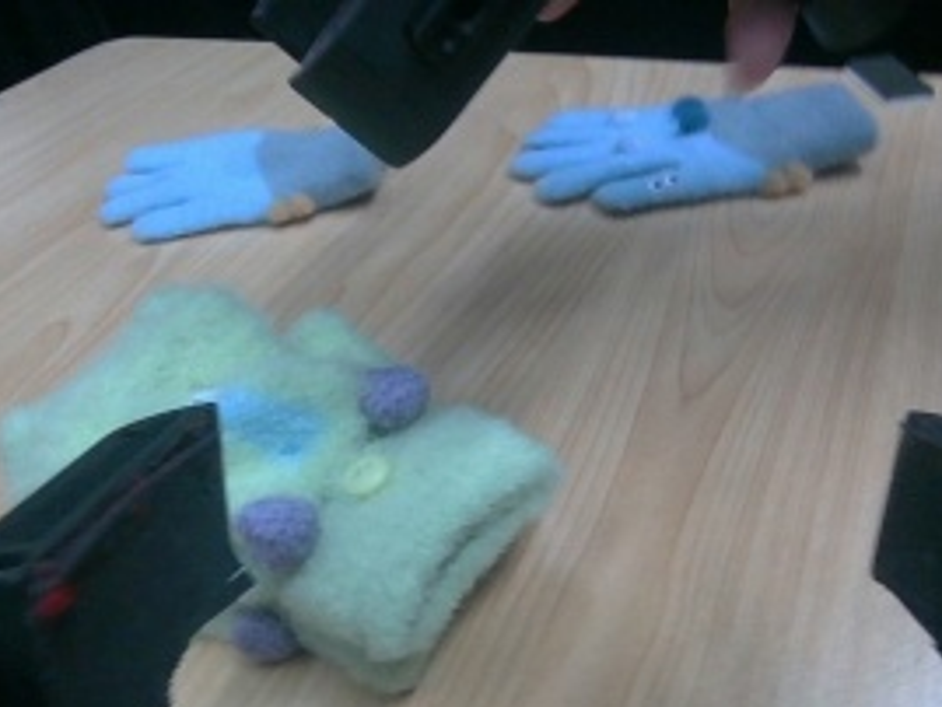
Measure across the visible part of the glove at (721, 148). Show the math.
Real size ~ 13.9 cm
Endpoints: (512, 170), (878, 132)
Size in pixels = sqrt((878 - 512)**2 + (170 - 132)**2) = 368 px
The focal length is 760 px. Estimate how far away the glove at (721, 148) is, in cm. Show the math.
Depth = focal length * real size / size in pixels = 760 * 13.9 / 368 = 28.7 cm
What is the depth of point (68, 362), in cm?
26.2
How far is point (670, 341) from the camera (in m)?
0.232
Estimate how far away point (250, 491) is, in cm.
16.1
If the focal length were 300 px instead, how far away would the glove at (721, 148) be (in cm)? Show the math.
Depth = focal length * real size / size in pixels = 300 * 13.9 / 368 = 11.3 cm
